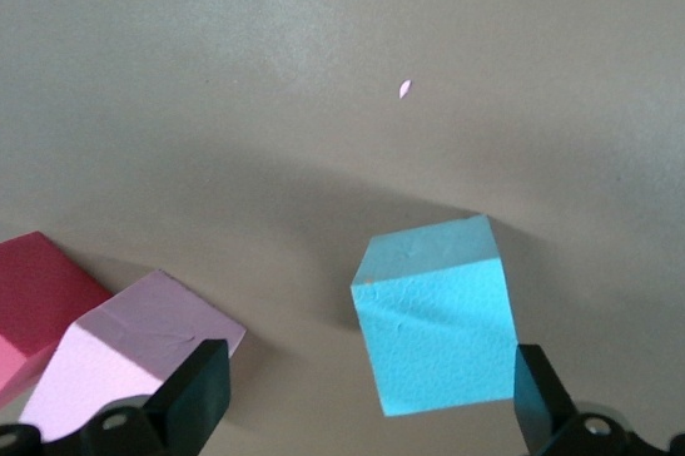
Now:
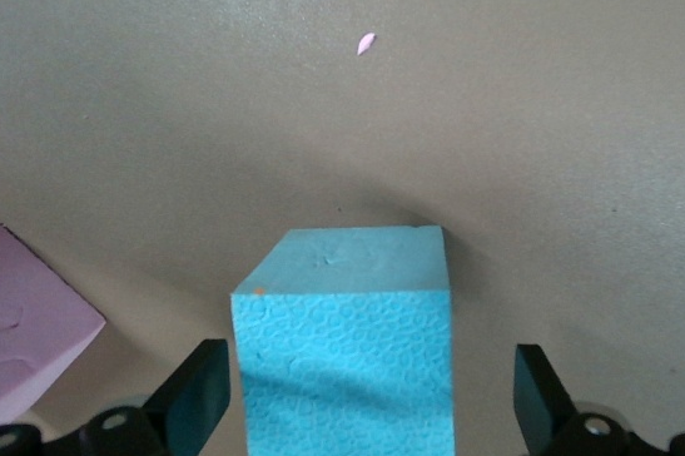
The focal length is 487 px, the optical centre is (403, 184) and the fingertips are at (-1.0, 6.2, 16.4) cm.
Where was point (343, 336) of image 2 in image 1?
[431, 302]
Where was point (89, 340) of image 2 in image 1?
[236, 345]
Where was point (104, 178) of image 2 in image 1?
[228, 223]
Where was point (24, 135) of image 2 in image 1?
[167, 202]
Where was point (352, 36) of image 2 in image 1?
[394, 85]
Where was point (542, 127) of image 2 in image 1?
[550, 126]
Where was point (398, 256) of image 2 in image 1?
[458, 241]
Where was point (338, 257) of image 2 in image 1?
[415, 250]
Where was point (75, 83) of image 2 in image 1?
[197, 157]
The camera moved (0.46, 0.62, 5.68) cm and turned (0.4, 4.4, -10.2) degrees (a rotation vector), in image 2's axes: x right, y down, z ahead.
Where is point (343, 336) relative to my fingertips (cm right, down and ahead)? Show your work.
In image 1: (431, 302)
Lens distortion: small
Without the rotation = (431, 302) rotated by (-0.4, -4.4, 10.2) degrees = (372, 305)
Shift in y = 305 − 336 = -31 px
Pixels from centre = 305 − 184 = 121 px
Depth = (focal length × move down − pixels from centre × move ahead) / shift = (487 × 0.62 − 121 × 5.68) / (-31) = (301.94 − 687.28) / (-31) = -385.34 / (-31) = 12.4 cm
Right of the camera = (x − centre x) × depth / focal length = (343 − 403) × 12.4 / 487 = -1.5 cm
Down from the camera = (y − centre y) × depth / focal length = (336 − 184) × 12.4 / 487 = 3.9 cm
From the fingertips = (right, down, depth) − fingertips = (-1.5, 3.9, 12.4) − (-1.0, 6.2, 16.4) = (-0.5, -2.3, -4.0) cm
If I closed now, would that point be between the fingertips? no
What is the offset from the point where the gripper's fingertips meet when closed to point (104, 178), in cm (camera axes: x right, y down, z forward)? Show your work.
In image 1: (228, 223)
Lens distortion: small
Without the rotation = (228, 223) rotated by (-0.4, -4.4, 10.2) degrees = (180, 192)
Shift in x = 180 − 104 = 76 px
Pixels from centre = 180 − 403 = -223 px
Depth = (focal length × move right − pixels from centre × move ahead) / shift = (487 × 0.46 − (-223) × 5.68) / 76 = (224.02 − (-1266.64)) / 76 = 1490.66 / 76 = 19.6 cm
Right of the camera ≈ -12.2 cm
Down from the camera ≈ -0.2 cm
From the fingertips = (right, down, depth) − fingertips = (-12.2, -0.2, 19.6) − (-1.0, 6.2, 16.4) = (-11.2, -6.4, 3.2) cm
If I closed now, would that point be between the fingertips? no
